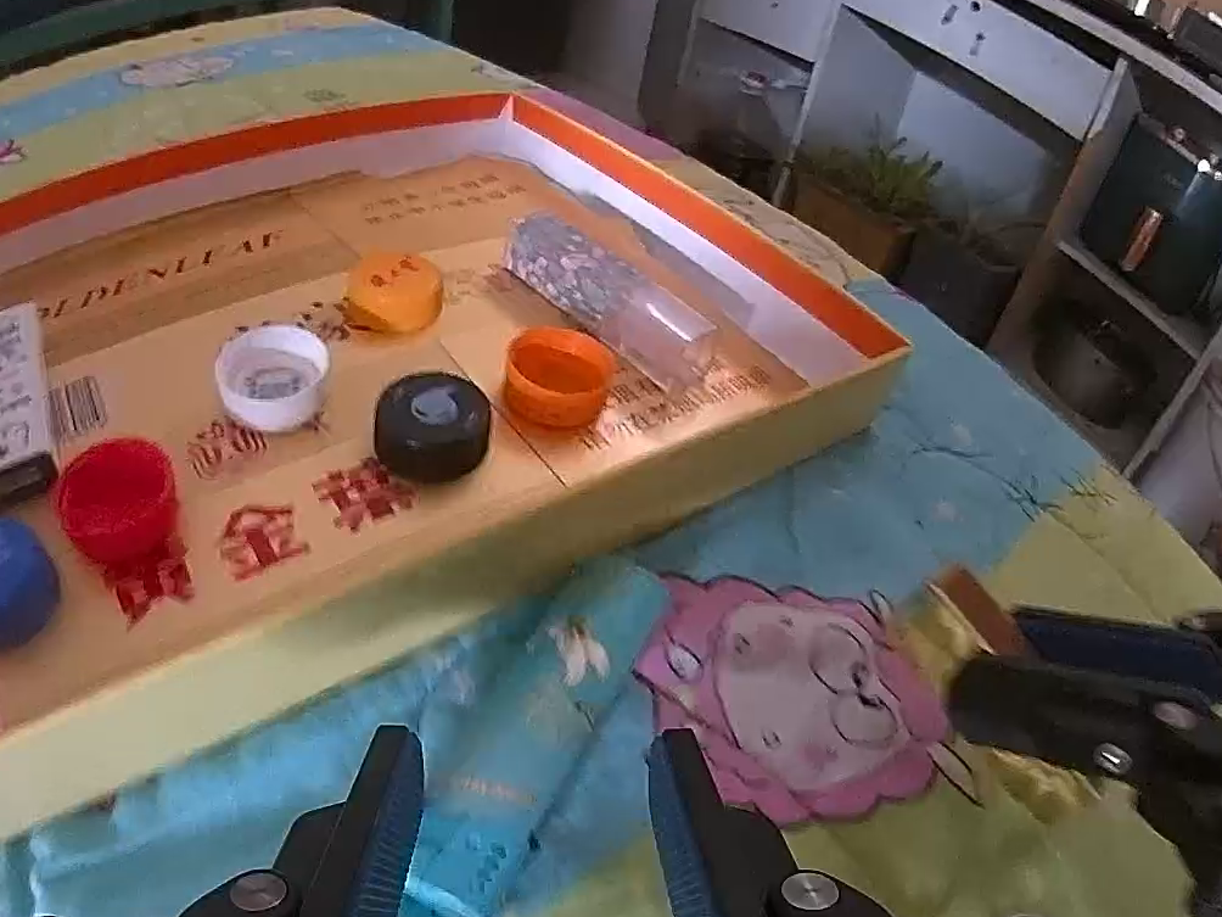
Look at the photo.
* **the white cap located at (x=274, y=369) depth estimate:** 0.191 m
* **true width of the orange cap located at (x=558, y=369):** 0.030 m
